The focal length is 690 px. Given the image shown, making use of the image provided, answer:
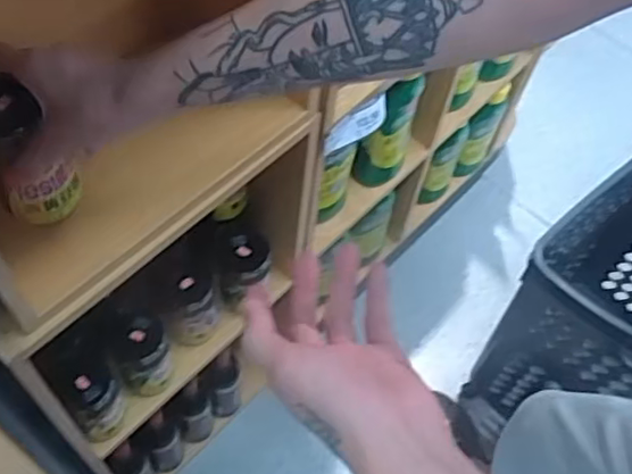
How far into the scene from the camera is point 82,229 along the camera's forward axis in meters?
0.606

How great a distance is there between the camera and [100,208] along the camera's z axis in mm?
617

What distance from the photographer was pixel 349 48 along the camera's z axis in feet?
1.292

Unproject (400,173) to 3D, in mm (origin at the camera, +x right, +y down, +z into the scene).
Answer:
(134, -101, 1111)

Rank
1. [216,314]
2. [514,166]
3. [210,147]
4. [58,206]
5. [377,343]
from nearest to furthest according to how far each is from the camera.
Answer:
[377,343], [58,206], [210,147], [216,314], [514,166]

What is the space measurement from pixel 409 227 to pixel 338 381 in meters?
1.109

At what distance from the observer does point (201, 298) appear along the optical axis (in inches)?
33.66

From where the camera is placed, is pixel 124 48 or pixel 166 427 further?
pixel 166 427

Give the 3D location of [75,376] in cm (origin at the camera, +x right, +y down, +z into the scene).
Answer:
(-27.4, 15.9, 77.4)

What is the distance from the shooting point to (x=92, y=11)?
65.8 cm

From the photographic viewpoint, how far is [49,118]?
485mm

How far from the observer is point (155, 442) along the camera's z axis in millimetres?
1068

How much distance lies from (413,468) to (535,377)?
31.37 inches

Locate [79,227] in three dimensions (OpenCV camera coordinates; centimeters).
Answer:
(-21.0, -0.8, 60.5)

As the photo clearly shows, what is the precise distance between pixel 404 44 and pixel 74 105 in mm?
236

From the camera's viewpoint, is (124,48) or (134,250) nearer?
(134,250)

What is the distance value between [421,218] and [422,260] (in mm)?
97

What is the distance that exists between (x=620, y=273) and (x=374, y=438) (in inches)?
43.25

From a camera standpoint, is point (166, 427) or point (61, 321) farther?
point (166, 427)

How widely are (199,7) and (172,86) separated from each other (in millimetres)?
273

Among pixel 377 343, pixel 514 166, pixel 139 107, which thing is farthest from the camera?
pixel 514 166

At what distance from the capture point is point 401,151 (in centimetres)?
103.7

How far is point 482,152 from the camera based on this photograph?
1.455 meters
